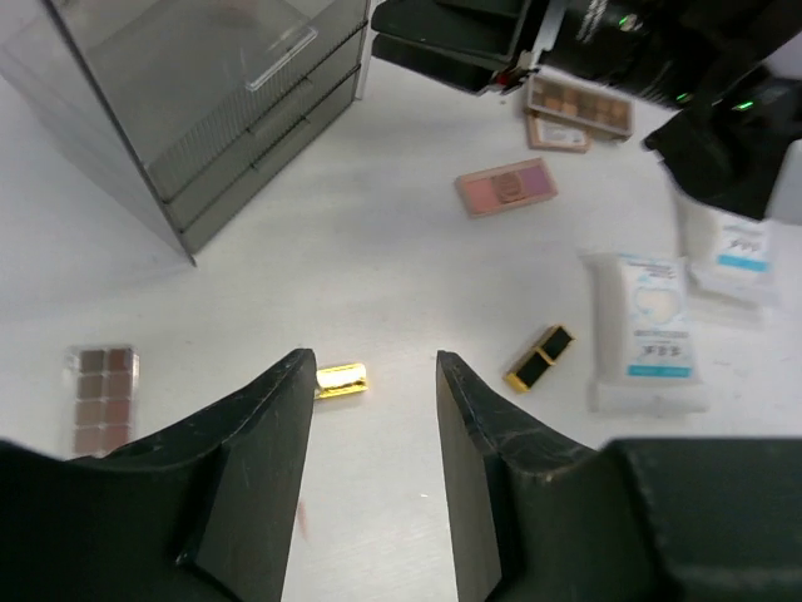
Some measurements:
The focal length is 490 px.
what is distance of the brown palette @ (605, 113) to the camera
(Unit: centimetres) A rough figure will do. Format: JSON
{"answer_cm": 56}
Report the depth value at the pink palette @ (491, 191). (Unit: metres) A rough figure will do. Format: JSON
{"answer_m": 0.52}
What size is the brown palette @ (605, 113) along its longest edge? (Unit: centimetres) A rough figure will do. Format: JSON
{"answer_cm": 13}
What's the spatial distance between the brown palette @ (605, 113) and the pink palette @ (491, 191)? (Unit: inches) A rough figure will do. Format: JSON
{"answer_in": 7}
